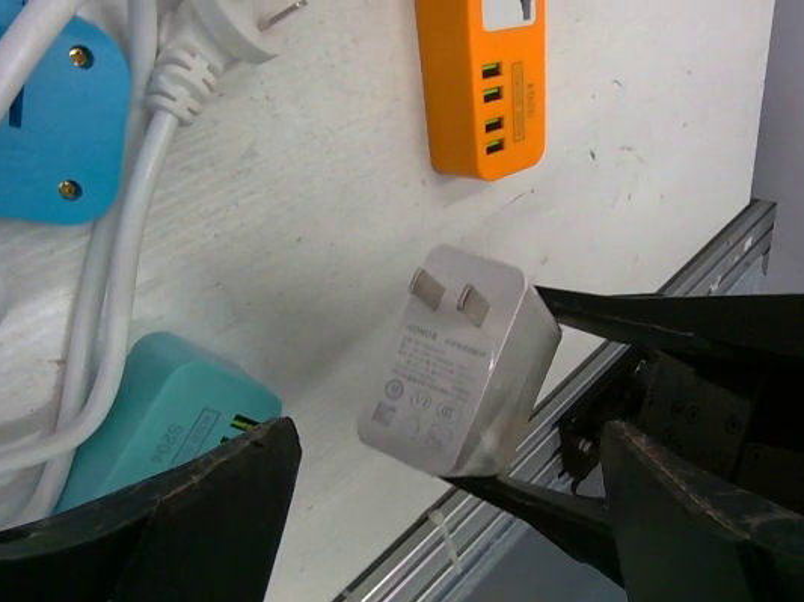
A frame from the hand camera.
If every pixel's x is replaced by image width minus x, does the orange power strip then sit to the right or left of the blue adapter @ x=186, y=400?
left
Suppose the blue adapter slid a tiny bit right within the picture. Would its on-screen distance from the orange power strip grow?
no
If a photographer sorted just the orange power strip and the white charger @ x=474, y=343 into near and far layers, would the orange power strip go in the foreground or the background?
the background
